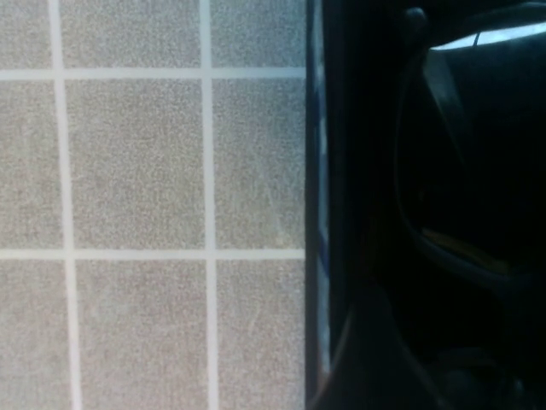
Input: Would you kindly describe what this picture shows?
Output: It shows a close view of a grey, speckled surface divided into squares by pale lines on the left, with a straight dark edge and shadowy, shiny black shapes on the right.
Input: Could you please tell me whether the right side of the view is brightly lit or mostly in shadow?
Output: Mostly in shadow
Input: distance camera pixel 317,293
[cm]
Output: 13.8 centimetres
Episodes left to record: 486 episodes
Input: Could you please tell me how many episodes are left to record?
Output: 486 episodes
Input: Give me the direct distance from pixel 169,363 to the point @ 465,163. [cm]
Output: 9.4 centimetres
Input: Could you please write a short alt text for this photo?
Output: A speckled grey surface with pale grid lines beside a dark, glossy area.
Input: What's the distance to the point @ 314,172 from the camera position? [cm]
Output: 13.5 centimetres
